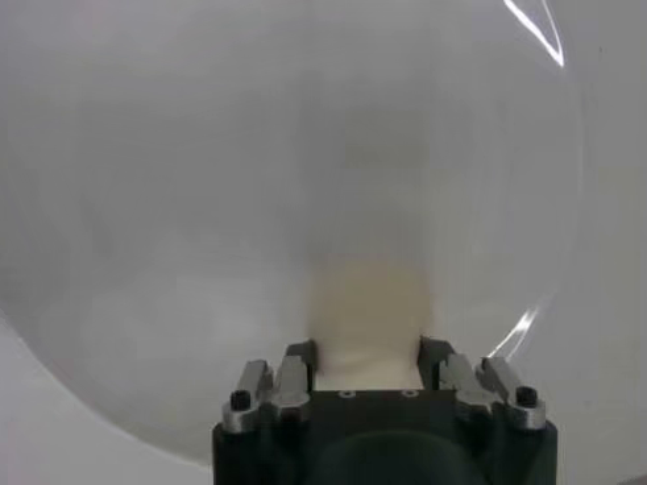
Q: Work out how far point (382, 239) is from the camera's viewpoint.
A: about 24.9 cm
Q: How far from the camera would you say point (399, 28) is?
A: about 23.3 cm
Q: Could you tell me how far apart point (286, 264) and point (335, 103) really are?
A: about 9.0 cm
